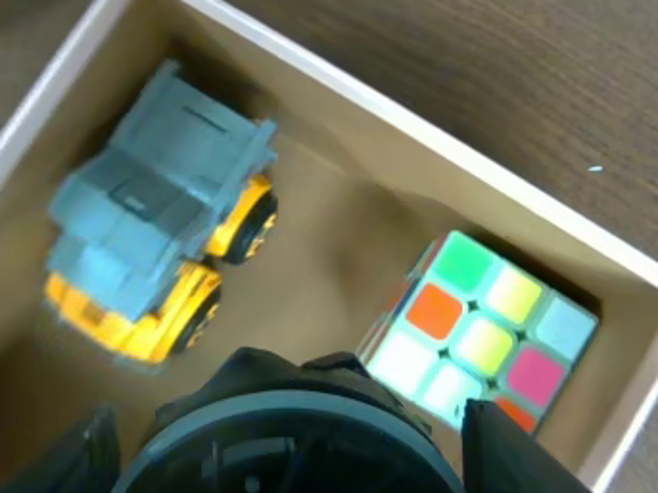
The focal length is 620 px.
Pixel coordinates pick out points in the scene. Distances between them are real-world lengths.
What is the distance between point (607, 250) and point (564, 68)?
0.442ft

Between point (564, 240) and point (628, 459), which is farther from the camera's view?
point (628, 459)

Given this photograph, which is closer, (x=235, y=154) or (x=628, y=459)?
(x=235, y=154)

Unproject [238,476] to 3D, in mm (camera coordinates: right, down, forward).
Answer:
(-12, 31, 85)

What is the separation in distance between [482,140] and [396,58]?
5.3 centimetres

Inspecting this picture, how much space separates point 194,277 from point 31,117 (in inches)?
3.03

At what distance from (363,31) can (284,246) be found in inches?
4.13

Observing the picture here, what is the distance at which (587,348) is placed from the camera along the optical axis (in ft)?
0.687

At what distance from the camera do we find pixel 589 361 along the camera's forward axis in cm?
20.3

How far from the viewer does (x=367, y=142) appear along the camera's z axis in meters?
0.211

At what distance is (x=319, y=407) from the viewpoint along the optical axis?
3.37 inches

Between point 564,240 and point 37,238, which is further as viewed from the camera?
point 37,238

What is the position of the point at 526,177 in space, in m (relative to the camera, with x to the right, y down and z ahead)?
(0.085, -0.030, 0.278)

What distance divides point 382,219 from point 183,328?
3.92 inches

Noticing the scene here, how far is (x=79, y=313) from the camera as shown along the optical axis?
0.711ft

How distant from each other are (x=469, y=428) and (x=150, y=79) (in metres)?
0.174

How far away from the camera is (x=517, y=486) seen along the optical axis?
76mm

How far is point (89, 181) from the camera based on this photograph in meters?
0.193

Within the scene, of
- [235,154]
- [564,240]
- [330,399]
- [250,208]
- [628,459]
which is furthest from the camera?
[628,459]

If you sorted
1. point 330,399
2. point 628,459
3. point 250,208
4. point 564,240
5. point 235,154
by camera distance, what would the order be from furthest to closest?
point 628,459 → point 250,208 → point 235,154 → point 564,240 → point 330,399

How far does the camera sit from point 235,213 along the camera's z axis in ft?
0.733

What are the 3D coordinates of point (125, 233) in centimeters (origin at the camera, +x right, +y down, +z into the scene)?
(-6.5, -0.4, 19.2)

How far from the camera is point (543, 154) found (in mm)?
279
